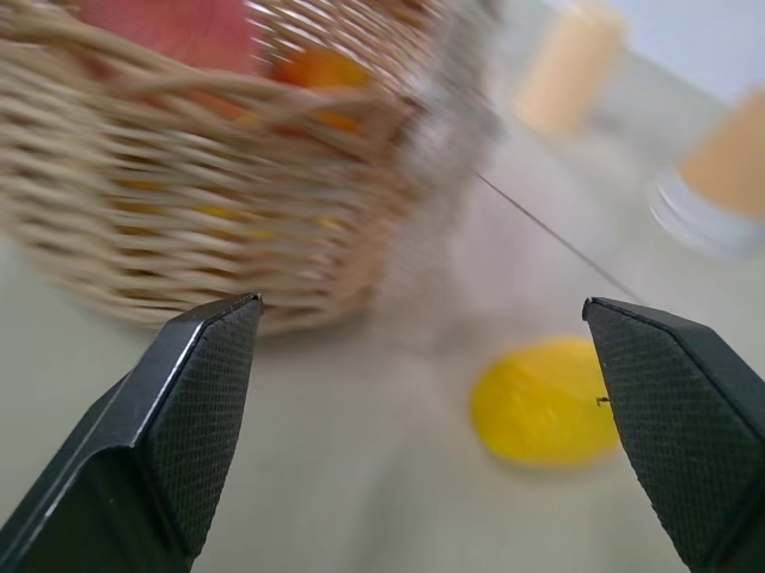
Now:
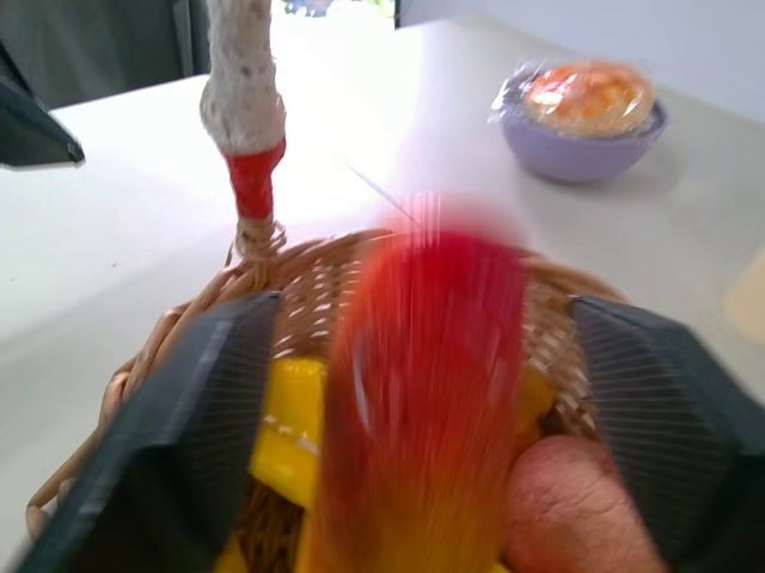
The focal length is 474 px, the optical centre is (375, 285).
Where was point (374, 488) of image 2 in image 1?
out of view
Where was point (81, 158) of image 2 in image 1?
out of view
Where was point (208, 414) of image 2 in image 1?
on the gripper
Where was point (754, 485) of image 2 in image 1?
on the gripper
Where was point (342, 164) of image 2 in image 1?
out of view
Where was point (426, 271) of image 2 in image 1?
out of view
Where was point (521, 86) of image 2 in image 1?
out of view
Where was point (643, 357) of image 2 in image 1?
on the gripper
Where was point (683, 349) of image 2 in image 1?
on the gripper
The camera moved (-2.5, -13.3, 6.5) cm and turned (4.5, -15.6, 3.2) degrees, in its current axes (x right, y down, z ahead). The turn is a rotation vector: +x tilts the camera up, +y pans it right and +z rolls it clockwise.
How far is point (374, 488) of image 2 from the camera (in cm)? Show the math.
Match in image 1: out of view, so can't triangulate
Depth ≈ 9.7 cm
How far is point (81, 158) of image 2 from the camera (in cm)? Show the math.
Match in image 1: out of view, so can't triangulate
Depth ≈ 14.4 cm
